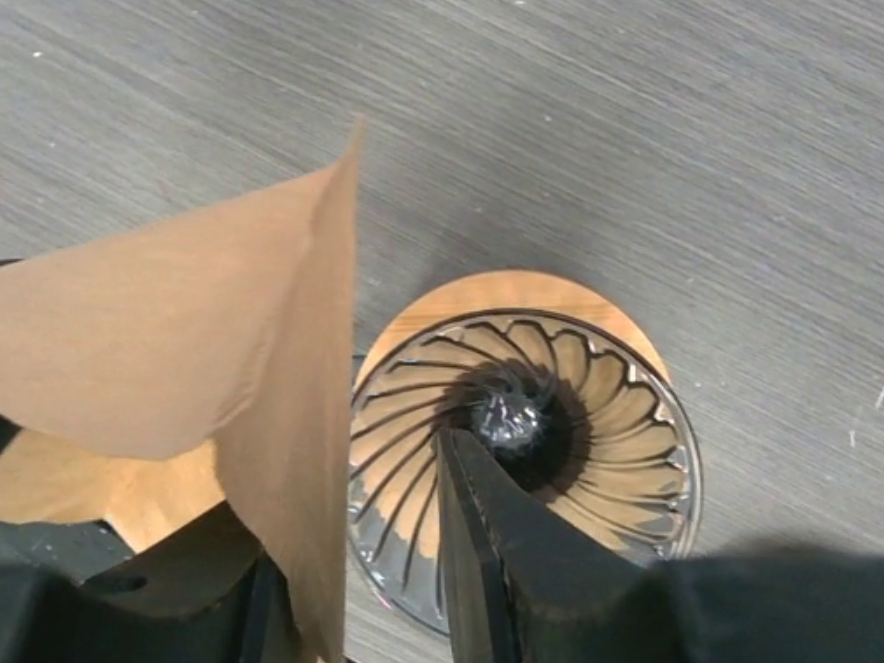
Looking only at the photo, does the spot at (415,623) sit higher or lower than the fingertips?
Lower.
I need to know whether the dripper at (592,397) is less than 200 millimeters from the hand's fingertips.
Yes.
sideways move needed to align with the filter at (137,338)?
29 millimeters left.
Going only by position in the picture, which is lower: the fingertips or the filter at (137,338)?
The fingertips.
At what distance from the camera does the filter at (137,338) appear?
94 millimeters.
